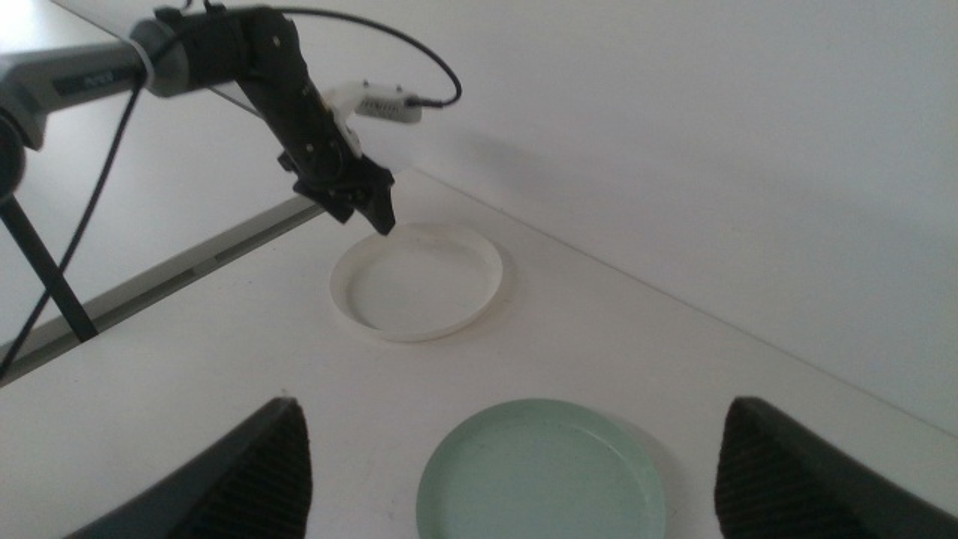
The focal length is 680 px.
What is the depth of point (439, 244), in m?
0.765
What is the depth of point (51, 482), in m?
0.560
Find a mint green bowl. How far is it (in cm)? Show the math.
Location: (541, 472)
Edges: (425, 469), (654, 469)
Span in pixels = 654 − 425 = 229 px
Physical span ≈ 18.1 cm
Depth = focal length × physical span ÷ span in pixels = 680 × 18.1 ÷ 229 = 53.7 cm
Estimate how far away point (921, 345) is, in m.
0.529
